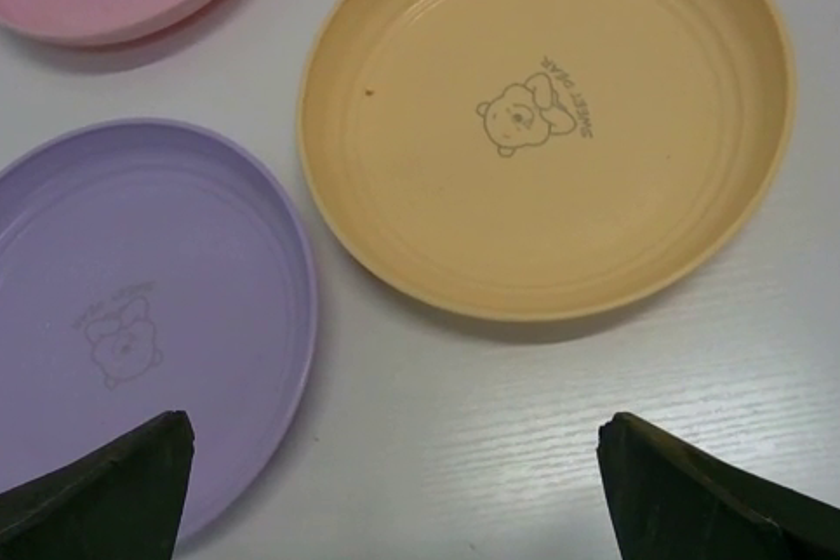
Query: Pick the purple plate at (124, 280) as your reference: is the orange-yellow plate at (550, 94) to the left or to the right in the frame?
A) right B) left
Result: A) right
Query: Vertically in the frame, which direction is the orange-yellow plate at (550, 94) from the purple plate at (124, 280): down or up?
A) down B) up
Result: B) up
